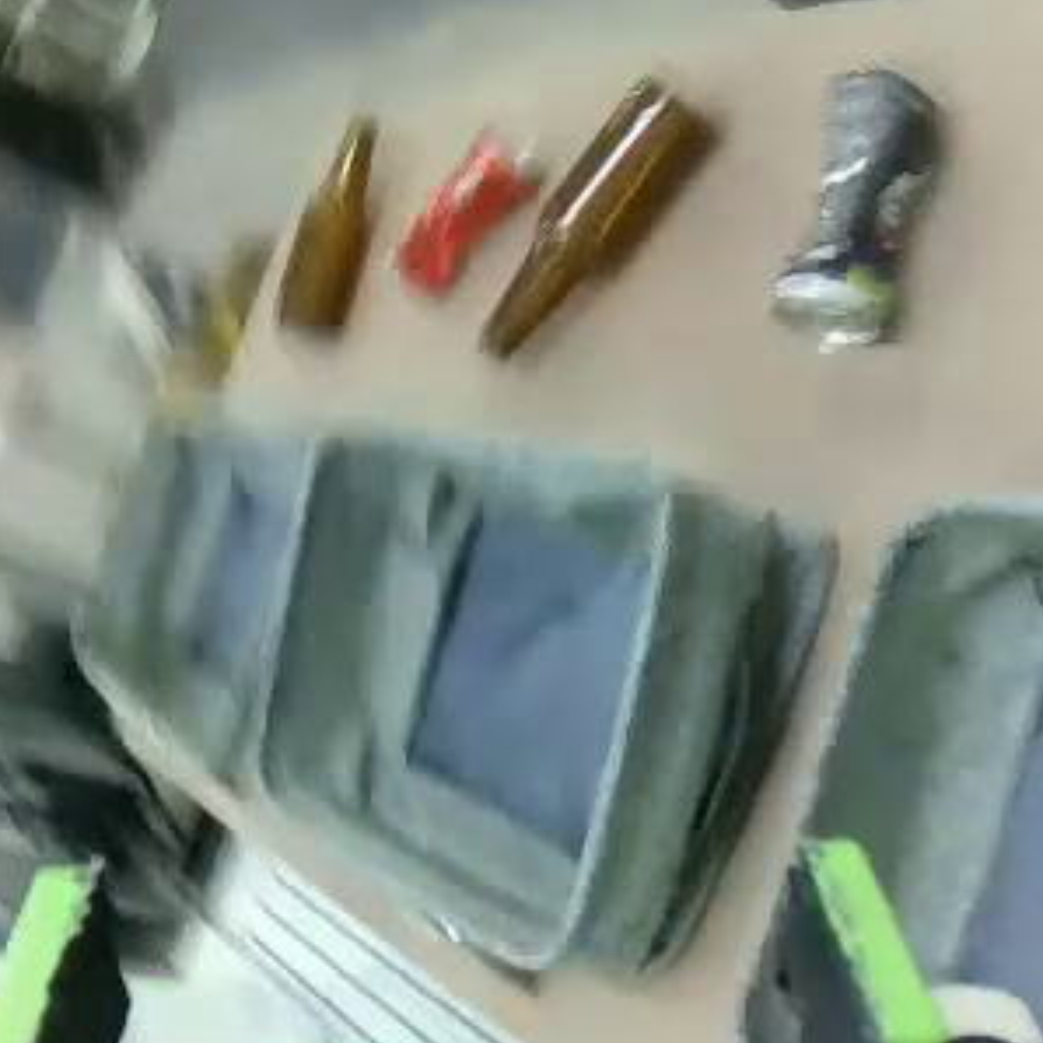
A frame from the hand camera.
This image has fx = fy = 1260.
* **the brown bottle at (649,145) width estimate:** 6.0cm.
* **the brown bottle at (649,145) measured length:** 19.6cm.
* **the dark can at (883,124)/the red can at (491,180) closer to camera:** The dark can.
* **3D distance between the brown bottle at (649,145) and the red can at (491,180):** 16.1cm.
